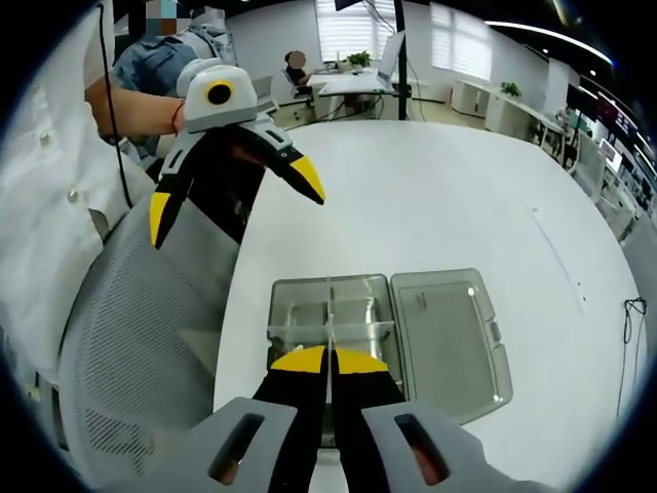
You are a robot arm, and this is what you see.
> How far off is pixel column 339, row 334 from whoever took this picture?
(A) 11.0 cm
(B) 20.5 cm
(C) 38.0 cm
B
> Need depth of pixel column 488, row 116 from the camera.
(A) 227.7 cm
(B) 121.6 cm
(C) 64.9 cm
A
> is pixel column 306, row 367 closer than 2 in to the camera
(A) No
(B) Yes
A
